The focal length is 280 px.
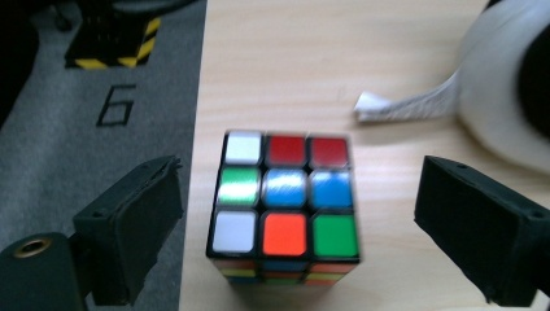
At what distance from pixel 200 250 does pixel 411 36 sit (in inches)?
10.16

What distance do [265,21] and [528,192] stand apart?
24.9 cm

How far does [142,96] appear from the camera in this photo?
3.551 ft

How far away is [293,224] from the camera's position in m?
0.106

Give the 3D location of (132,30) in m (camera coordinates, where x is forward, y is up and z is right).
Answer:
(1.292, 0.581, -0.656)

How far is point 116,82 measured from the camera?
3.695ft

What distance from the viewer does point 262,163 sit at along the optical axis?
0.120m

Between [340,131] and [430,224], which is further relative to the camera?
[340,131]

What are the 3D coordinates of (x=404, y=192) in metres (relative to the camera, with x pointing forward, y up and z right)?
(0.176, -0.023, 0.081)

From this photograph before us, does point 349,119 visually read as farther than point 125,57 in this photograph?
No

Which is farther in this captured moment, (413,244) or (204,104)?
(204,104)

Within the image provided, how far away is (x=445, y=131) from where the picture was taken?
0.661ft

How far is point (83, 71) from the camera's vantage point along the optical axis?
3.798ft

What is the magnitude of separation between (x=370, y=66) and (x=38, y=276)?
0.805 ft

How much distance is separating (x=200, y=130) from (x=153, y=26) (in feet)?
4.515

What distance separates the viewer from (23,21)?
1.197 metres

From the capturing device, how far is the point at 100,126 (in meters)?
1.010

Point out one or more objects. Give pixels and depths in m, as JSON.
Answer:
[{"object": "scrambled puzzle cube", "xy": [286, 207], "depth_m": 0.109}]
